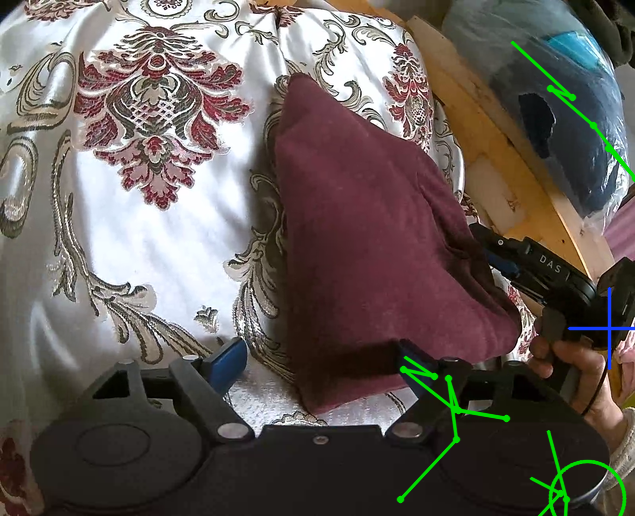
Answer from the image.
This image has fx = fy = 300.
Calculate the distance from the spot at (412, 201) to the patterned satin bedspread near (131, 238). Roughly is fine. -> 22 cm
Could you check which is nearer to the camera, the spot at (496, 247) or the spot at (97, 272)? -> The spot at (97, 272)
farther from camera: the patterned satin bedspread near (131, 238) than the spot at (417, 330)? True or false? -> False
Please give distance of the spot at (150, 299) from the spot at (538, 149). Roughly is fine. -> 53 cm
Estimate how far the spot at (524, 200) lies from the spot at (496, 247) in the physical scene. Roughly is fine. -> 31 cm
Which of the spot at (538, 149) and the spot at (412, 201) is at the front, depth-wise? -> The spot at (412, 201)
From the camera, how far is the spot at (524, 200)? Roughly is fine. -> 43 cm
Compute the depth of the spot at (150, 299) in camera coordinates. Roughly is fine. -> 13 cm
